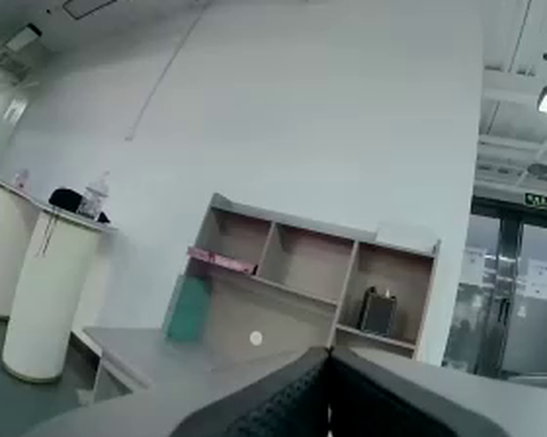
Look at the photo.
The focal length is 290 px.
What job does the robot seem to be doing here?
Unclear; no object is being handled

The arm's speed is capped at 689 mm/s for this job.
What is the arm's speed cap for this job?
689 mm/s

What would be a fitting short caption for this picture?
Tilted view of an office desk shelf

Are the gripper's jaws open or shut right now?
The gripper looks closed, with its black tips meeting.

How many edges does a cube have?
A cube has twelve edges.

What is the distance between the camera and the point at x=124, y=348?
Its depth is about 2.8 ft.

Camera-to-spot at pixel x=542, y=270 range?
Around 8.8 ft.

